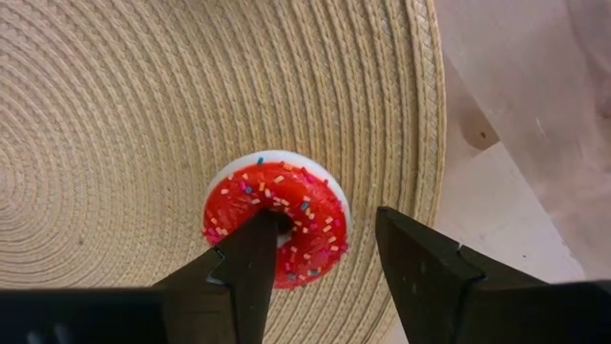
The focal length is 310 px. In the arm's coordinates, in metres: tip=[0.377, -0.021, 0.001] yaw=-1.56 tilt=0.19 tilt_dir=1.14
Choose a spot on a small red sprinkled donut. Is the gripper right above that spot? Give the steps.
Small red sprinkled donut: at (277, 220)
Spot straight below the gripper: (333, 223)
Error right in the picture ~ -0.016 m
Error up in the picture ~ 0.006 m
Picture right, in the arm's axes = (cos(yaw), sin(yaw)) = (cos(-1.56), sin(-1.56)) = (0.011, -1.000)
Picture up, in the arm's axes = (-sin(yaw), cos(yaw)) = (1.000, 0.011)
Move = error right * picture right + error up * picture up = -0.016 * (0.011, -1.000) + 0.006 * (1.000, 0.011) = (0.006, 0.016) m
New position = tip + move = (0.377, -0.021) + (0.006, 0.016) = (0.383, -0.005) m
Distance to move = sqrt(0.006**2 + 0.016**2) = 0.017 m
Lined up (within 0.02 m)? 0.017 < 0.02, so yes
